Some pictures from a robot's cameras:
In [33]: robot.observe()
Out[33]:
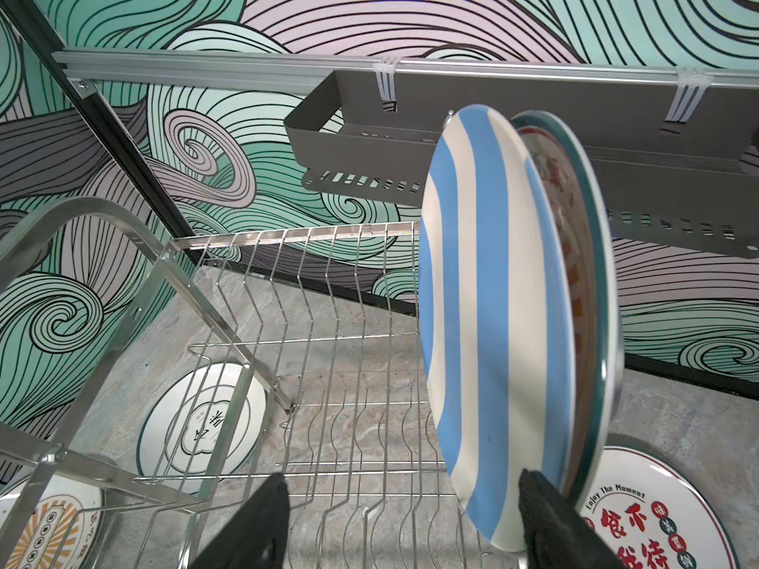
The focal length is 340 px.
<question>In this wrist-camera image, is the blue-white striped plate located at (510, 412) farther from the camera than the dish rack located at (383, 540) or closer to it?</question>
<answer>Closer</answer>
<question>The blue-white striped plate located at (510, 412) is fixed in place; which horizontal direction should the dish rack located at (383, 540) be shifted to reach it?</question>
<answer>Right</answer>
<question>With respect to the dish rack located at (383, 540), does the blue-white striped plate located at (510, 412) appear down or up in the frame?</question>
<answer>Up</answer>
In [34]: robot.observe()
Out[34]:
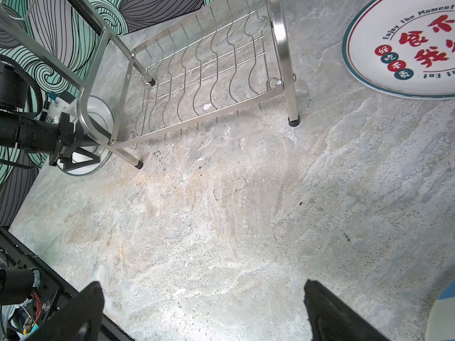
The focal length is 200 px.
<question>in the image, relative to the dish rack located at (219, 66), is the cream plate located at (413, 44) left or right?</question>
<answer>Right</answer>
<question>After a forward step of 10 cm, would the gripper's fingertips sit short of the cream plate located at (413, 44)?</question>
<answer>Yes</answer>
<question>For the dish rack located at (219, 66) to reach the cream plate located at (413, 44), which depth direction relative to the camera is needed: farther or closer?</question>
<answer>Closer</answer>
